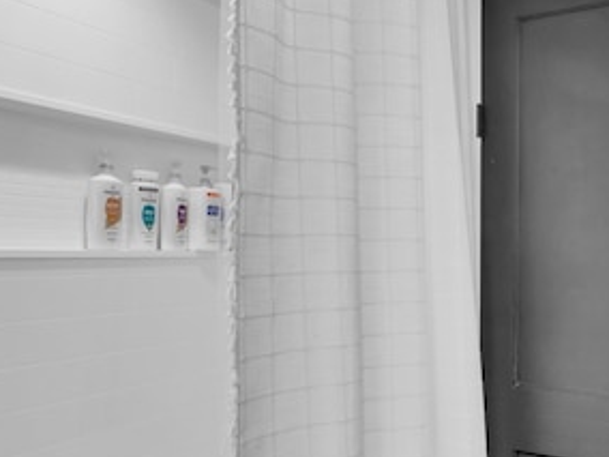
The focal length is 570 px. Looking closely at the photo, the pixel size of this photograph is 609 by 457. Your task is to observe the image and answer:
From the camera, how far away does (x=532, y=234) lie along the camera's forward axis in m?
1.62

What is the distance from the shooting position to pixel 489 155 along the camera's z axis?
1.72 metres

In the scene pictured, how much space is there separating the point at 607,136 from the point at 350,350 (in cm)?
95

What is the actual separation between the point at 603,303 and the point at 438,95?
2.45 ft

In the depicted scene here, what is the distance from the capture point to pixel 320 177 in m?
1.20

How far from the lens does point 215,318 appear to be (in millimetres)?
2007

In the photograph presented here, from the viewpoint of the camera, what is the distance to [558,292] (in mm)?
1561

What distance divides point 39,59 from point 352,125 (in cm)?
88

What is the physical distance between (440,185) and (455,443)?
72cm

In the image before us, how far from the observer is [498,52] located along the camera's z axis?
172 centimetres

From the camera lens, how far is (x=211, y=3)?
82.4 inches

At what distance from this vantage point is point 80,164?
1.71 m

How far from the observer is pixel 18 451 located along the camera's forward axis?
5.00ft

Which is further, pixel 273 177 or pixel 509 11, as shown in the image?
pixel 509 11

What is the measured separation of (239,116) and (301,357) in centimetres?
47

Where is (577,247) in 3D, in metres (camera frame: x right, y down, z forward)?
(0.79, 0.05, 1.53)

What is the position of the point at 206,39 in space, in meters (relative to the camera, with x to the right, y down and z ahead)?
(-0.30, -0.64, 2.09)

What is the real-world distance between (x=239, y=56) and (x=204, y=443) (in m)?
1.36

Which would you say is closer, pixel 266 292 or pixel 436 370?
pixel 266 292

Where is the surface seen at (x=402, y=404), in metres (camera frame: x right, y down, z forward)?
(0.25, 0.44, 1.40)

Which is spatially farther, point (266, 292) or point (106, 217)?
point (106, 217)
